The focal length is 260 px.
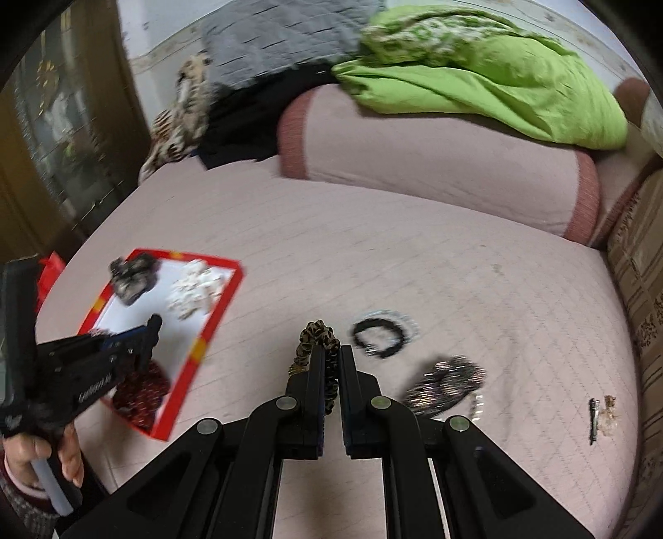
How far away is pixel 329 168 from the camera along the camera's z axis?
0.523 meters

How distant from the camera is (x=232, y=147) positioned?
0.608 m

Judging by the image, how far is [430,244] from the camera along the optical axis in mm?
376

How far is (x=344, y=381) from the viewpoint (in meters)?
0.093

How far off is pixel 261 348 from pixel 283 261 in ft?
0.464

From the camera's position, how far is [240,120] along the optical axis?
0.550 metres

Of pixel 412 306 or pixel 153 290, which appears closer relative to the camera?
pixel 412 306

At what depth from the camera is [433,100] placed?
1.146ft

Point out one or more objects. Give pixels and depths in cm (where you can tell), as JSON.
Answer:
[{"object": "pearl bracelet", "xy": [450, 384]}, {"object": "pink quilted bed", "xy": [414, 249], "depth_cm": 36.9}, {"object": "leopard-print hair band", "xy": [315, 336]}, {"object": "tray", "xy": [216, 315], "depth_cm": 30.1}, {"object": "small hair pin", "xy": [593, 421]}, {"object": "pale bead bracelet", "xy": [383, 330]}]

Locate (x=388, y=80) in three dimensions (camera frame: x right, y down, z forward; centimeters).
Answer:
(11.5, -39.1, 35.5)

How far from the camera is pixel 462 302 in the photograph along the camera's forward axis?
0.304 m

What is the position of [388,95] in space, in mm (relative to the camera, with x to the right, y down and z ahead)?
(113, -352, 363)

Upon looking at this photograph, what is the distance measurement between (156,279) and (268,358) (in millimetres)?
256

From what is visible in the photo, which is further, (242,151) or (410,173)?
(242,151)

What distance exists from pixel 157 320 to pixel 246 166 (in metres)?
0.527

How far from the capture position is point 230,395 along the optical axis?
0.829 feet

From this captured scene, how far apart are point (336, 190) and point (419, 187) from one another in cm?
17.4

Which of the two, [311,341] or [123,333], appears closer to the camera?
[311,341]
